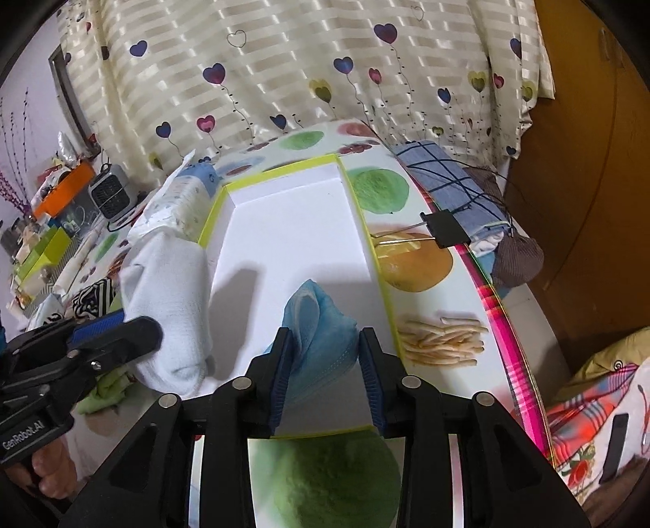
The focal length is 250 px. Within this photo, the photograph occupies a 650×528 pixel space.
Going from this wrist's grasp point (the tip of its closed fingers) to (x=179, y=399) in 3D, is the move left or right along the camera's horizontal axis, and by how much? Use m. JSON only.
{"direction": "left", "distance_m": 0.050}

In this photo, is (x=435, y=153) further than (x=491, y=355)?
Yes

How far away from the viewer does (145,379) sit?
10.1 cm

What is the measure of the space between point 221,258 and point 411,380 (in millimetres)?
226

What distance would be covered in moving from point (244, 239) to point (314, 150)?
21.6 centimetres

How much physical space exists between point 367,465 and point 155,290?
0.478 feet

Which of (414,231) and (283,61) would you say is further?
(283,61)

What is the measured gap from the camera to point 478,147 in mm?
628

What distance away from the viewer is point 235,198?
304mm

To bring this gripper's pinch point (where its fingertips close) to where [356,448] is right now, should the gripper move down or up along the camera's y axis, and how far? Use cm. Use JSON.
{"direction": "down", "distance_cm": 6.3}

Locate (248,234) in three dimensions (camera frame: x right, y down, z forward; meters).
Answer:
(-0.082, -0.041, 0.263)

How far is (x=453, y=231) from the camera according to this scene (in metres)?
0.20

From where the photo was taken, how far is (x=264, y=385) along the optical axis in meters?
0.08

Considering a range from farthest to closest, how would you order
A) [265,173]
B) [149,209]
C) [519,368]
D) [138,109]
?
1. [138,109]
2. [265,173]
3. [149,209]
4. [519,368]

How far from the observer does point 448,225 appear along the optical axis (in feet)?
0.69

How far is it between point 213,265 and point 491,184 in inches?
27.25

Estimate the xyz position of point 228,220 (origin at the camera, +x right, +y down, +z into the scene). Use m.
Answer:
(-0.116, -0.064, 0.287)

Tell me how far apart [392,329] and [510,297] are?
3.217 ft

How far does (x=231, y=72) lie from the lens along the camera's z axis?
0.45 meters

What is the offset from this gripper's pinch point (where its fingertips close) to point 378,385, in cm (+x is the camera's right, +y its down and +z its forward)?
(1.8, 0.2, -5.1)

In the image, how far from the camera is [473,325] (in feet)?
0.48

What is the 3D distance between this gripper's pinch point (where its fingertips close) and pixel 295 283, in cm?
8.3

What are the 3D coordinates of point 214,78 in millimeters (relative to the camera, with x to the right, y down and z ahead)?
(-286, -511, 461)

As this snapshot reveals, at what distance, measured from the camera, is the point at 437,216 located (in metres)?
0.22

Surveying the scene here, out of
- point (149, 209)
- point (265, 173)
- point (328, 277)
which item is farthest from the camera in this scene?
point (265, 173)

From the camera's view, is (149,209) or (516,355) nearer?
(516,355)

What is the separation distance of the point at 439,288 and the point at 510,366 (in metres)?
0.08
